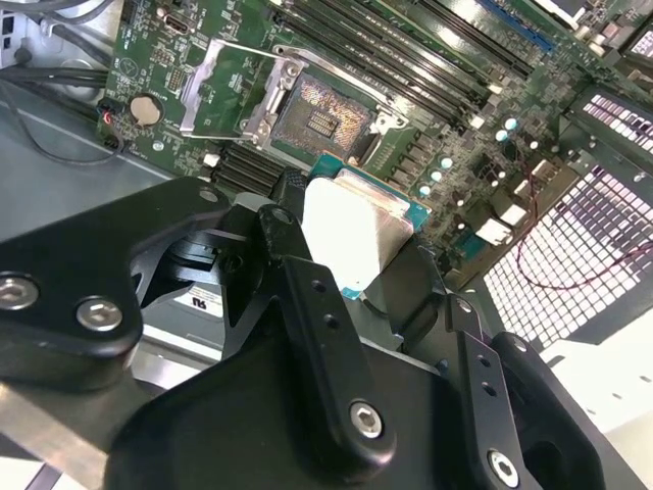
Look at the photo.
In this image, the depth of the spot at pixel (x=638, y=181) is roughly 228 millimetres.
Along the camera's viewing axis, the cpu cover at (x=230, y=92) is 277 millimetres out.
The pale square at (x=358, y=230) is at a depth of 145 millimetres.
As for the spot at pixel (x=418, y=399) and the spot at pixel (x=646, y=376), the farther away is the spot at pixel (x=646, y=376).
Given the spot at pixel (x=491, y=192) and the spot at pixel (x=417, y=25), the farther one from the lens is the spot at pixel (x=491, y=192).
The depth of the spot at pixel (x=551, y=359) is 226 millimetres.
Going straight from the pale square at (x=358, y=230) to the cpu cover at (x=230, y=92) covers 182 millimetres.
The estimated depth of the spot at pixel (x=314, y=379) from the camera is 65 millimetres.
